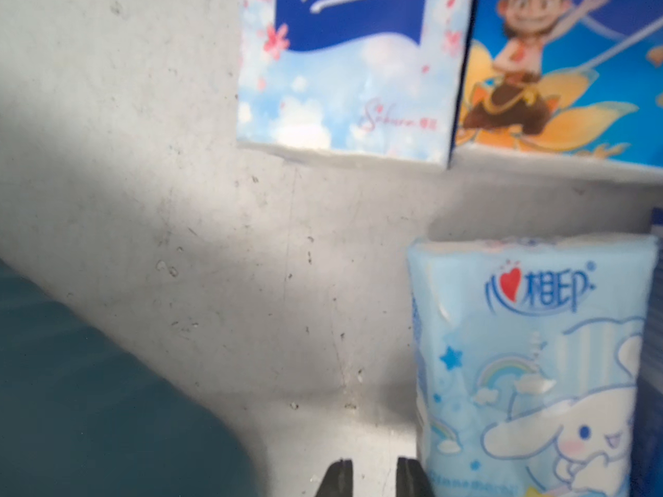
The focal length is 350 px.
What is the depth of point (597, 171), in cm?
7.5
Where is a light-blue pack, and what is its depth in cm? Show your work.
Location: (528, 313)
Edge pixels: (418, 391), (635, 391)
Apparent size = 635 - 418 = 217 px
Actual size ≈ 4.6 cm
Distance from the camera = focal length · actual size / apparent size = 350 · 4.6 / 217 = 7.4 cm
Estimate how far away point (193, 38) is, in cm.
10.7
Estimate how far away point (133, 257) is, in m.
0.124
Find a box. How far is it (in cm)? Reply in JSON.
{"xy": [615, 59], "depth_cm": 6.5}
